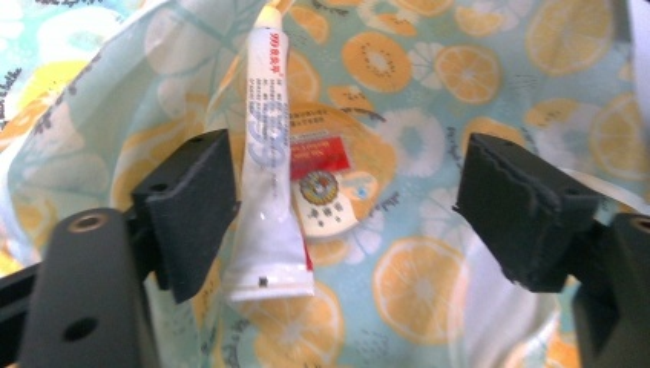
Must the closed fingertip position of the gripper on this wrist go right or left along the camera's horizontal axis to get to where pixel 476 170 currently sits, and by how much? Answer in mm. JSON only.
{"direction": "right", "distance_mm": 41}

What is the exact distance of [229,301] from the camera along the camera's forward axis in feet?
0.391

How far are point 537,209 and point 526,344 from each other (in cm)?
13.6

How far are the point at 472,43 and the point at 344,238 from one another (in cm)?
17.5

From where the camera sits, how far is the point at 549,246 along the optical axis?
0.252 feet

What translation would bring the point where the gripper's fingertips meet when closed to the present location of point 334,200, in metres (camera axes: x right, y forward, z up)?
(0.000, 0.048, -0.012)

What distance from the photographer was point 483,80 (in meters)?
0.231

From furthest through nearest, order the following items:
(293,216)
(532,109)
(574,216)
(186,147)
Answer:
(532,109) → (293,216) → (186,147) → (574,216)

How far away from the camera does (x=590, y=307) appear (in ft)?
0.229

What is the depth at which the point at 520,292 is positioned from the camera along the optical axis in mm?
184

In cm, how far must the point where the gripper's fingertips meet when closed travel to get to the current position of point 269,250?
4.5

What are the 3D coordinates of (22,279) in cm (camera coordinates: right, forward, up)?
(-6.0, 6.5, -1.9)

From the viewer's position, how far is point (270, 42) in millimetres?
145

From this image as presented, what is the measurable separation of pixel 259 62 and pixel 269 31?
0.016m

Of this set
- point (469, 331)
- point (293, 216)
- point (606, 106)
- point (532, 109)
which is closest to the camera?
point (293, 216)

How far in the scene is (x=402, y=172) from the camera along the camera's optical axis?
0.635 ft

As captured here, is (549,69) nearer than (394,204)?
No

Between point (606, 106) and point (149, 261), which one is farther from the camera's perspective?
point (606, 106)

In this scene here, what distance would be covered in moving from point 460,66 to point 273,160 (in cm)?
16.9

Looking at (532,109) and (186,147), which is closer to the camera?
(186,147)

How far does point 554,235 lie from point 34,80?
0.749 ft

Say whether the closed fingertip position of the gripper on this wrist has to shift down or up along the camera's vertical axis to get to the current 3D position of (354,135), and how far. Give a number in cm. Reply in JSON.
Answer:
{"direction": "up", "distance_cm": 2.0}

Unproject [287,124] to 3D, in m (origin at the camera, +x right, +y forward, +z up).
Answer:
(-0.016, 0.138, 0.025)

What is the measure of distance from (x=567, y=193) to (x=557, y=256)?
0.016 metres

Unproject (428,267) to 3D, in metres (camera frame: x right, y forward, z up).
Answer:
(0.054, 0.175, -0.044)

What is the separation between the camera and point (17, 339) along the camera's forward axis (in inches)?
2.39

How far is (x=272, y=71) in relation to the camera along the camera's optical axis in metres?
0.142
